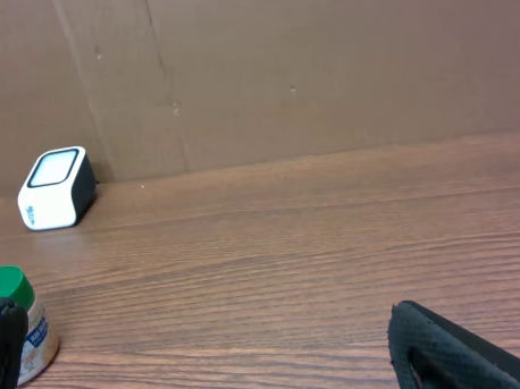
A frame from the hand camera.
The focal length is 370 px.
- Someone ordered these by distance from the lens, farthest first: the white barcode scanner near (57, 194), then the jar near (2, 281). Is that correct or wrong?
= correct
- Would a gripper nudging the white barcode scanner near (57, 194) straight to the image's closest side edge push it left or right?
= left
- Suppose both were swapped for identical balls at the same spots. Which ball would appear larger, the white barcode scanner near (57, 194) or the jar near (2, 281)?
= the jar
